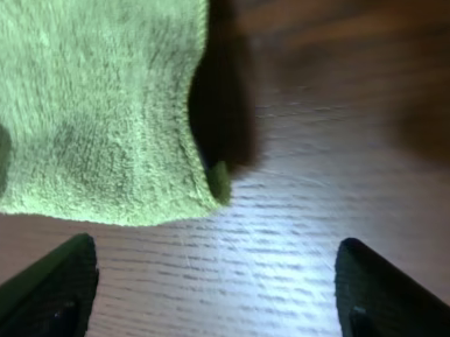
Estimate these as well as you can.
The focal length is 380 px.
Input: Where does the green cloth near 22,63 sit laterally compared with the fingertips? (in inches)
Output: left: 3.6
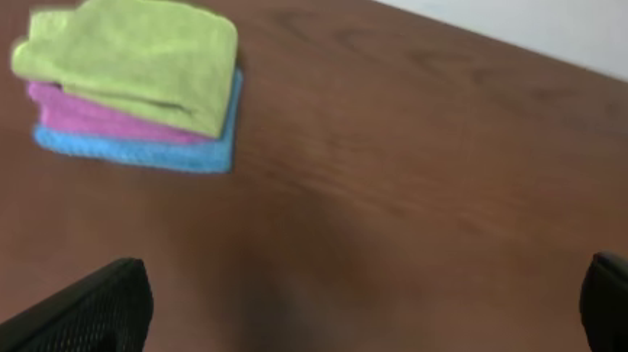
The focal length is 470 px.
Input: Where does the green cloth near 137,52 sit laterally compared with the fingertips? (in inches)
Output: left: 7.2
